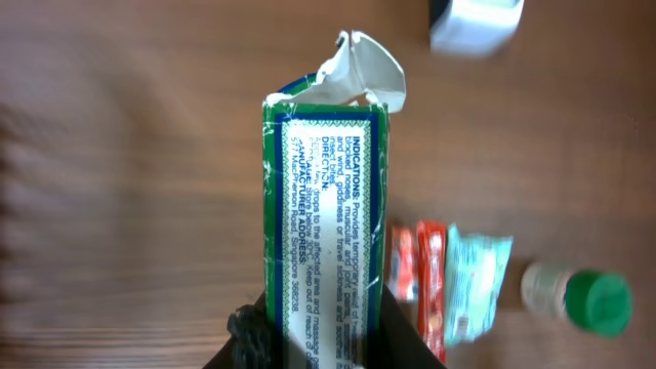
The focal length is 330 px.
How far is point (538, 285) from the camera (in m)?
0.388
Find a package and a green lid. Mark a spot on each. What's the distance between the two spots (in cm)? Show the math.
Package: at (477, 251), depth ≈ 35.9 cm
Green lid: at (598, 293), depth ≈ 33.6 cm
Difference in the image plane ≈ 12.0 cm
Depth difference = 35.9 − 33.6 = 2.3 cm
Distance = √(difference in the image plane² + depth difference²) = √(12.0² + 2.3²) = 12.2 cm
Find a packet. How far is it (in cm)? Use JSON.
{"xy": [432, 231], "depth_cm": 33.8}
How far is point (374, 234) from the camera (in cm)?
7.1
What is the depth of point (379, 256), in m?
0.072
